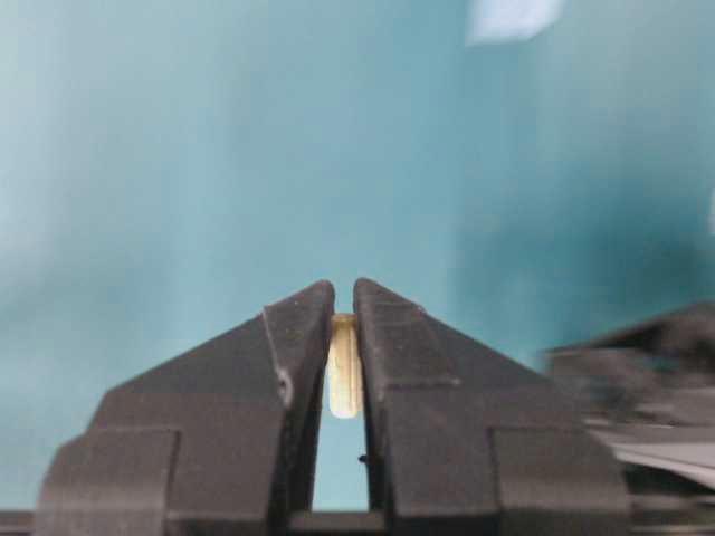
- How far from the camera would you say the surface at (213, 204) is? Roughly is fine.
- 27 cm
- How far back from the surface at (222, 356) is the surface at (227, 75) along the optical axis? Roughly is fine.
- 16 cm
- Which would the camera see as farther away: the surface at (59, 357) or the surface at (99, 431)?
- the surface at (59, 357)
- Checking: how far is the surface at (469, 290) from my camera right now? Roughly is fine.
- 28 cm
